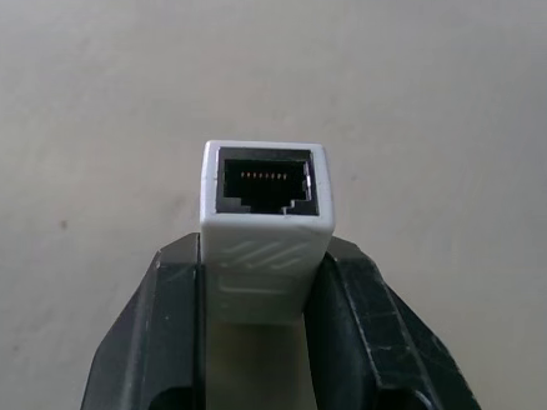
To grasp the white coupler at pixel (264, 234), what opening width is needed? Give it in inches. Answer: Best guess: 0.8 in.
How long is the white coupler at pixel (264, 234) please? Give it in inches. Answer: around 1.4 in
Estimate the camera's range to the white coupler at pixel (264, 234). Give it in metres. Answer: 0.078 m or so.
